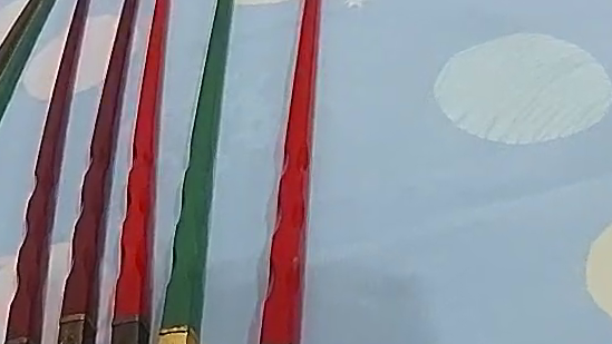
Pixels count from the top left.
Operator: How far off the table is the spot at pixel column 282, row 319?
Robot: 0.0 cm
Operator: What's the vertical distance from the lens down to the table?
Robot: 12.0 cm
